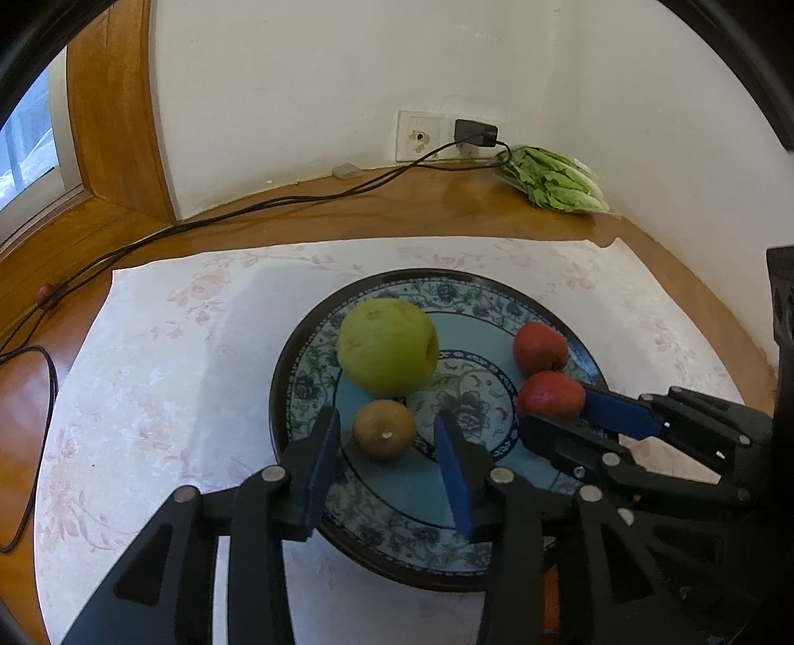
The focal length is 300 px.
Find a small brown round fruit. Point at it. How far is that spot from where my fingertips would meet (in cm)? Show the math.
Where the fingertips would meet: at (385, 420), depth: about 13.1 cm
Small brown round fruit: at (385, 429), depth: about 10.9 cm
Ahead = object depth - fingertip depth = 10.9 - 13.1 = -2.2 cm
Right of the fingertips: about 0.0 cm
Down from the fingertips: about -0.2 cm
Straight-line distance = sqrt(ahead^2 + right^2 + down^2) = sqrt((-2.2)^2 + 0.0^2 + (-0.2)^2) = 2.2 cm
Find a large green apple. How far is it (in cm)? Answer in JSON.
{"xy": [388, 345], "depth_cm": 11.8}
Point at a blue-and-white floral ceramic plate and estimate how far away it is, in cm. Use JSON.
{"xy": [437, 286], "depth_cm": 18.7}
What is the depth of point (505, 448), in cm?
12.9
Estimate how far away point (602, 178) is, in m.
0.467
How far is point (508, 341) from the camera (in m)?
0.173
